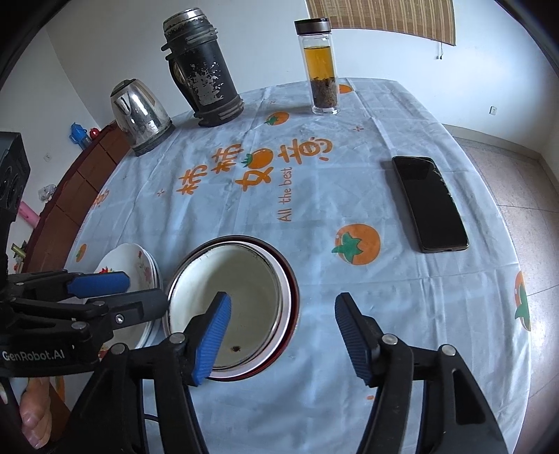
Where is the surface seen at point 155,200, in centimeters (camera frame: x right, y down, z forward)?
(-24.9, -7.7, 36.5)

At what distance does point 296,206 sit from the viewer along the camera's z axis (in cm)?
27.8

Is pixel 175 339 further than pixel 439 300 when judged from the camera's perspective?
No

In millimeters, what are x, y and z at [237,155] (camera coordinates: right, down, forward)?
(-84, -159, 373)

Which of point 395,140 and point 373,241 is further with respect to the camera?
point 395,140

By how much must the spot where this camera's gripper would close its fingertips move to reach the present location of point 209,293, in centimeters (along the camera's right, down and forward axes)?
(-7.0, 1.5, 6.4)

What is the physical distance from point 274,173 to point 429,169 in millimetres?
243

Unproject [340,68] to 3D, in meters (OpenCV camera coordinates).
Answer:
(0.460, -1.339, 1.228)

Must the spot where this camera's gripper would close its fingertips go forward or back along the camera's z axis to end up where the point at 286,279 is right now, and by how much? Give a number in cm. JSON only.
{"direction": "forward", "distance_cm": 3.0}

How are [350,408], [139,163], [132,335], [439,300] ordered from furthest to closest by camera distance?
[139,163]
[132,335]
[439,300]
[350,408]

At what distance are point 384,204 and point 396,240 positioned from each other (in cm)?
5.5

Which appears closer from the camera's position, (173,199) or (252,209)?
(252,209)

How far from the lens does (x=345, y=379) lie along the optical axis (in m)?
0.163

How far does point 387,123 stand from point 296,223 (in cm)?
29.6

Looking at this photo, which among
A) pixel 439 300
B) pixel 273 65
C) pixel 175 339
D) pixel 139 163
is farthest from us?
pixel 273 65

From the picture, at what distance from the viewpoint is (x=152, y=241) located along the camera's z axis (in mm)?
308

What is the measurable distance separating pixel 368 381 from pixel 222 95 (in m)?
0.560

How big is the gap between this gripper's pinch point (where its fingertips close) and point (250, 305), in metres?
0.063

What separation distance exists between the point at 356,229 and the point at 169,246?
26.3 cm

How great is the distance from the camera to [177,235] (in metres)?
0.300

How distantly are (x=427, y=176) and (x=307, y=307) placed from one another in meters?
0.248

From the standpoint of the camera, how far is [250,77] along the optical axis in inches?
53.50

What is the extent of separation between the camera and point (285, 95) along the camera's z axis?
0.495m

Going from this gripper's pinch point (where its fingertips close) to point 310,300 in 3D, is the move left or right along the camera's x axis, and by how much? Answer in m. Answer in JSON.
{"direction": "right", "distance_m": 0.028}

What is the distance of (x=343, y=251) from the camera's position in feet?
0.758

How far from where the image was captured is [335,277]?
218mm

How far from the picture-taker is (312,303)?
0.687ft
